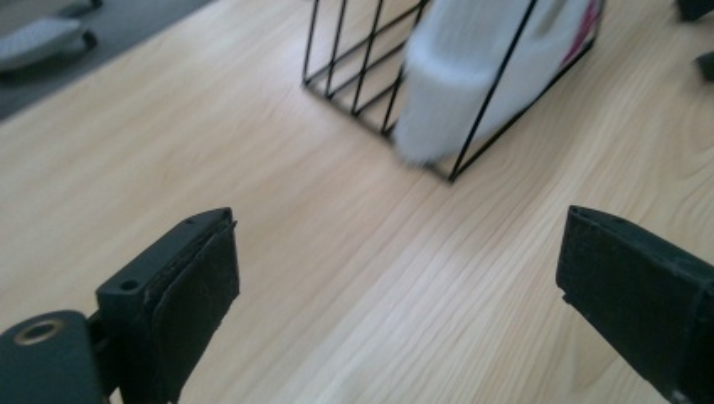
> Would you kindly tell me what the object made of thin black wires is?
A wire basket
> what depth is the point located at column 470, row 76 at
20.7 cm.
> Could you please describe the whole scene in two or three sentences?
A pale wooden surface with visible grain fills most of the view, and a black wire basket holding something whitish stands on it near the top. Two dark gripper jaws reach in from the lower left and right, with nothing between them but the bare surface. A darker grey area, slightly blurred, is visible in the top left corner.
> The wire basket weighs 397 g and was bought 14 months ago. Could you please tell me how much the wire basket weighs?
The wire basket weighs 397 g.
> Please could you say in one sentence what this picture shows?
The picture shows an open robot gripper above a light wooden surface, with a black wire basket containing a whitish item in front of it.
